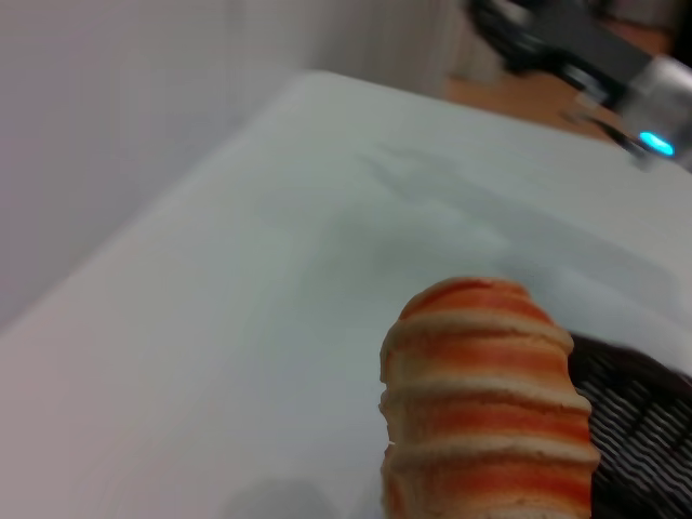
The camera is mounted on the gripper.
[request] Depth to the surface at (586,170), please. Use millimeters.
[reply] 801mm
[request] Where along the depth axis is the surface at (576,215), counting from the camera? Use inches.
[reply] 29.1in
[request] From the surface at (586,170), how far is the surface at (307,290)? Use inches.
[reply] 15.4in
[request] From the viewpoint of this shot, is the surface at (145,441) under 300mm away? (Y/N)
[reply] N
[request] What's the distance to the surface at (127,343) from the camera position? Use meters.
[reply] 0.584m
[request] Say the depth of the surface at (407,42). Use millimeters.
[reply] 1313mm
